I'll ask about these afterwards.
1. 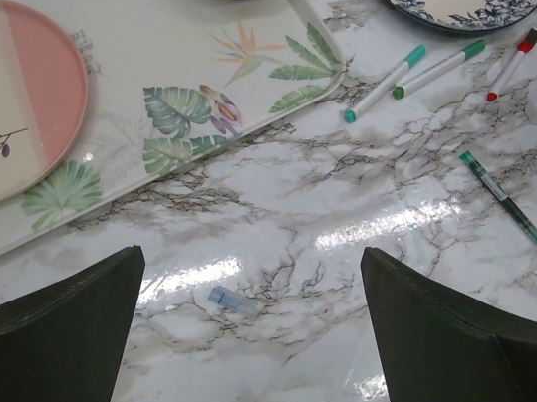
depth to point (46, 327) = 8 centimetres
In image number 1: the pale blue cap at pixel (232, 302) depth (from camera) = 34 centimetres
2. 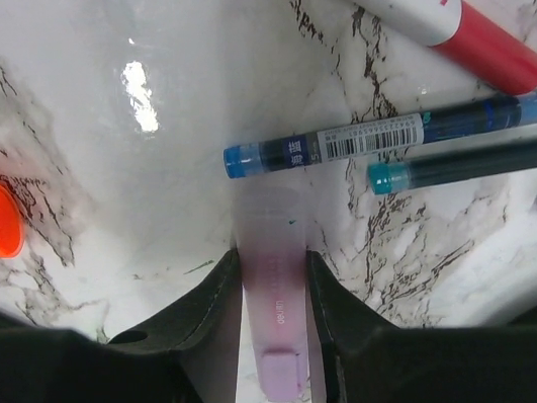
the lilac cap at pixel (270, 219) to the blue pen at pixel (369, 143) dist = 4 centimetres
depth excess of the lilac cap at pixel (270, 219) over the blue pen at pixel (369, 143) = 2 centimetres
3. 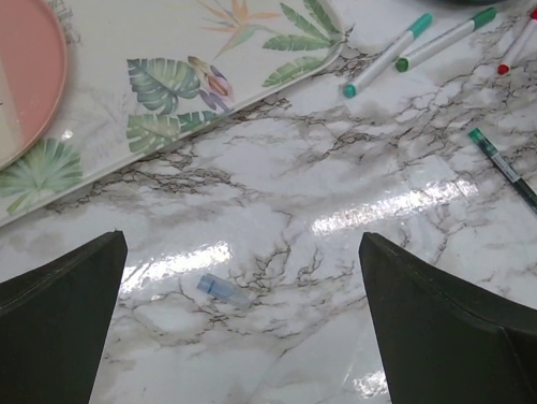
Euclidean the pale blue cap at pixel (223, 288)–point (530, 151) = 31 centimetres
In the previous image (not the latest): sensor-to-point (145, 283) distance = 16 centimetres
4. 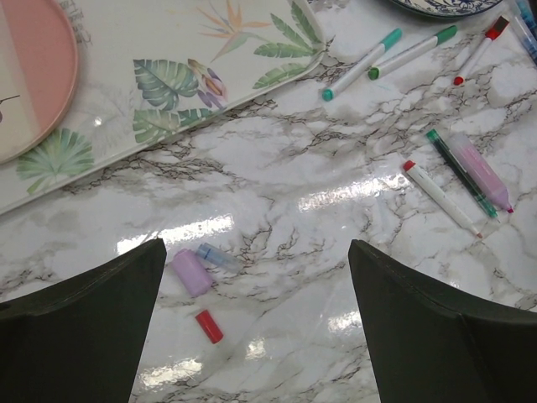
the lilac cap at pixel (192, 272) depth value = 30 centimetres
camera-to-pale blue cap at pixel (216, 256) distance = 31 centimetres
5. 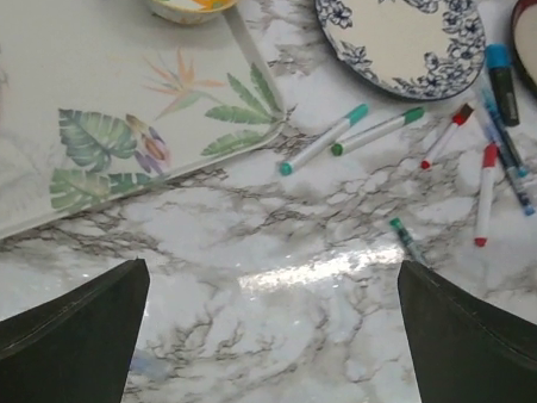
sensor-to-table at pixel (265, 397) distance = 38 centimetres
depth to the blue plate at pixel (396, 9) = 54 centimetres
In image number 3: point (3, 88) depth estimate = 35 centimetres
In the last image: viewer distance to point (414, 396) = 41 centimetres
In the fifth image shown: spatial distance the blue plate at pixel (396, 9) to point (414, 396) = 42 centimetres
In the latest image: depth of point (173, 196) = 42 centimetres
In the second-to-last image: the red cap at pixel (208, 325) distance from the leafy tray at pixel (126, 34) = 31 centimetres
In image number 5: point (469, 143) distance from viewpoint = 52 centimetres
